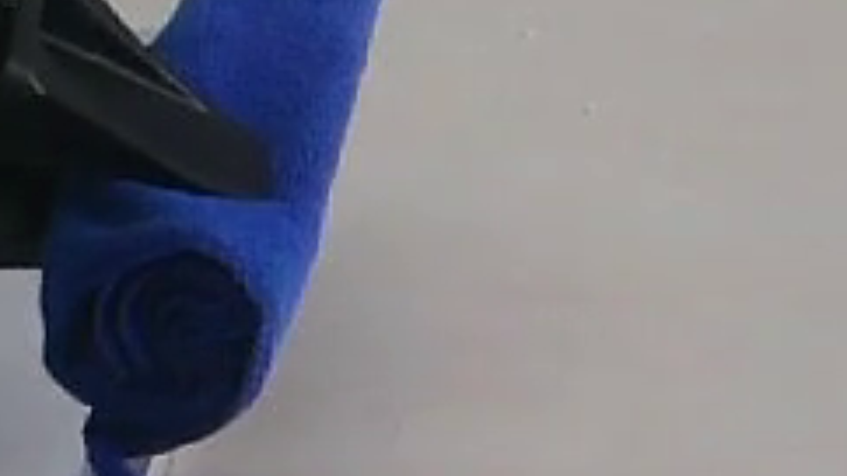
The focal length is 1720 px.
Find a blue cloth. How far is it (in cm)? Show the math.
Pixel: (173, 288)
Opposite edges: (86, 178), (308, 273)
Apparent size = sqrt((308 - 86)^2 + (273 - 178)^2) = 241 px
Actual size ≈ 4.7 cm
Depth = focal length * actual size / apparent size = 1720 * 4.7 / 241 = 33.5 cm
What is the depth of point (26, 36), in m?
0.32
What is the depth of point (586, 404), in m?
0.44
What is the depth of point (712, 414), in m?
0.44
